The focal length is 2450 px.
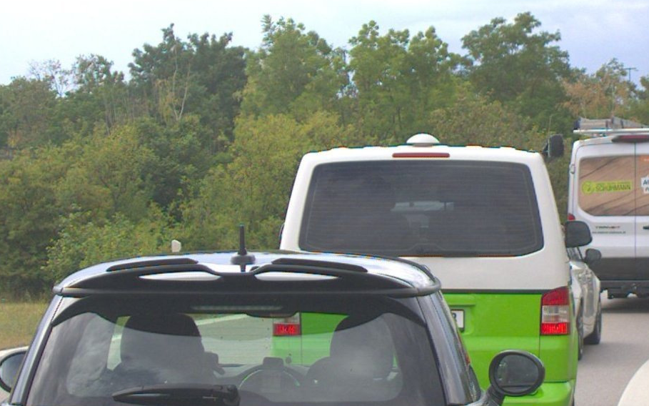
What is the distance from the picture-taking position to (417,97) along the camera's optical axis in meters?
74.5

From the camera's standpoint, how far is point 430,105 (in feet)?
259

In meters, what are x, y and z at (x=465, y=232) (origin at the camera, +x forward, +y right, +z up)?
(16.81, 0.97, -0.20)

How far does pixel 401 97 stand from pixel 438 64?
60.5 inches

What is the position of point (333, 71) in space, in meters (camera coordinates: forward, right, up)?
(77.30, 0.26, 4.10)

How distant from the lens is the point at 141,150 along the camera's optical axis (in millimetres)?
70722

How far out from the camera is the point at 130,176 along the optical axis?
70897mm

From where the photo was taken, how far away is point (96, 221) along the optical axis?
58489 millimetres

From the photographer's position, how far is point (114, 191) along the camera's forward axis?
6443 centimetres

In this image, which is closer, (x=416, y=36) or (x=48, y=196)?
(x=48, y=196)

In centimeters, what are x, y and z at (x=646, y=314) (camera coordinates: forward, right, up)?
(3333, 439, -150)

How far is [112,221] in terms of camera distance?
59468 millimetres

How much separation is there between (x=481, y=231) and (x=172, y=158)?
60538mm

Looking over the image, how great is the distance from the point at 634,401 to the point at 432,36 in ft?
187

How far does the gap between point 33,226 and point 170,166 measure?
1456 centimetres

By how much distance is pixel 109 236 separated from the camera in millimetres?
58478

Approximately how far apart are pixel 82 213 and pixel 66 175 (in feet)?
4.59

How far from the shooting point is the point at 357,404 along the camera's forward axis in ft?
21.4

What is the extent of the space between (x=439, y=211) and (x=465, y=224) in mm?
2490
